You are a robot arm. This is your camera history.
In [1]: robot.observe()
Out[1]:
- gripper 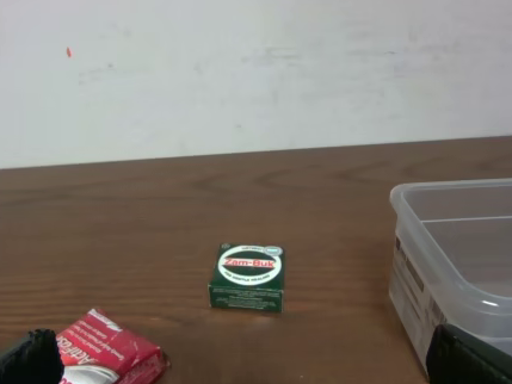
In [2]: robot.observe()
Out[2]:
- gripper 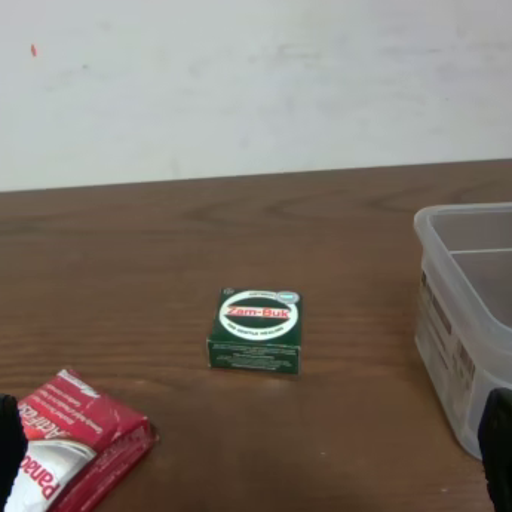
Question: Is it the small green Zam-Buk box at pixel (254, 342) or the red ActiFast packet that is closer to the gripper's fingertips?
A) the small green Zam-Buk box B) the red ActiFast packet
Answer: B) the red ActiFast packet

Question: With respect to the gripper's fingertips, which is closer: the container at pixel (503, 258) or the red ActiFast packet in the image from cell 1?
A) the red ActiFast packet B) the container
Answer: A) the red ActiFast packet

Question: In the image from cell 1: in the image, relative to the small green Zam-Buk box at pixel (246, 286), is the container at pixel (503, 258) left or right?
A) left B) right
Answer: B) right

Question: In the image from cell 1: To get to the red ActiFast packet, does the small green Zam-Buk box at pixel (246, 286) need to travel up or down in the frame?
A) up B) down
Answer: B) down

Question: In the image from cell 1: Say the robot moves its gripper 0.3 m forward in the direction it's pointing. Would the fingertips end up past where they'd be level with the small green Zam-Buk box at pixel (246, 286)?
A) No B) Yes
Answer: B) Yes

